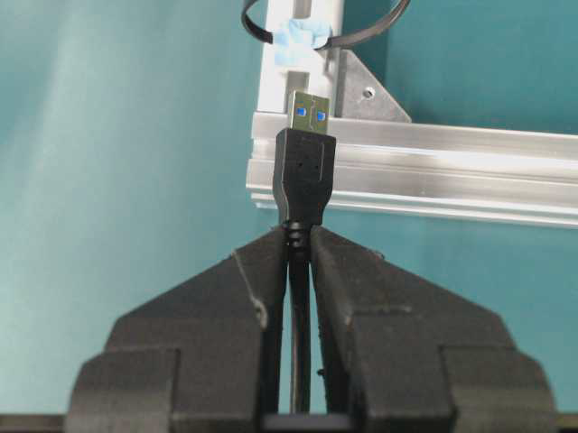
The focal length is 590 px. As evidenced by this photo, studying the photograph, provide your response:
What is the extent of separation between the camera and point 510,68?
0.26 m

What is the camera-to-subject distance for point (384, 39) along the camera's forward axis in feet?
0.87

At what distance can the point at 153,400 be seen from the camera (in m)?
0.07

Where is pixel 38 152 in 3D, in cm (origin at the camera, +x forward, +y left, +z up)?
(26.3, 11.1, 3.2)

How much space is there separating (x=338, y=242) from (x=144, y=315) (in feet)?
0.20

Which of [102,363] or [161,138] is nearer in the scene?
[102,363]

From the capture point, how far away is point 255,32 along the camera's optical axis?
0.22 metres

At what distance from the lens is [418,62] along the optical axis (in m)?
0.26

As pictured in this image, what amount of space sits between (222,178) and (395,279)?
0.535ft

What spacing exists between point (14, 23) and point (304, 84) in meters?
0.15

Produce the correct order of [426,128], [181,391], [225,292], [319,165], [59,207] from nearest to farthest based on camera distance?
1. [181,391]
2. [225,292]
3. [319,165]
4. [426,128]
5. [59,207]

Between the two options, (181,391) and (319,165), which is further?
(319,165)

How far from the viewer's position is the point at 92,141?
262mm

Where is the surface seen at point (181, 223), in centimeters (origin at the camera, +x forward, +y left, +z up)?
(25.2, 4.5, 0.1)

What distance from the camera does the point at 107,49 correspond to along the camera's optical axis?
271 millimetres

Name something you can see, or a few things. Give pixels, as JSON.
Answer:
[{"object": "wire", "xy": [305, 168]}]

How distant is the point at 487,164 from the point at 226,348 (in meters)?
0.17

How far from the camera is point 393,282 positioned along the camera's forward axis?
0.10 m
